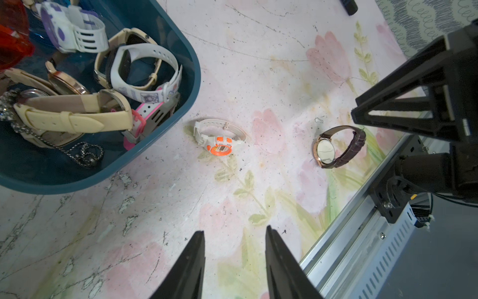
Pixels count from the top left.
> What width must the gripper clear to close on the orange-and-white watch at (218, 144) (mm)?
Roughly 60mm
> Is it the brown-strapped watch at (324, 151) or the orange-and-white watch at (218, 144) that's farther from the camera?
The brown-strapped watch
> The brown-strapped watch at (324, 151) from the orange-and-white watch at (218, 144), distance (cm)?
Roughly 18.8cm
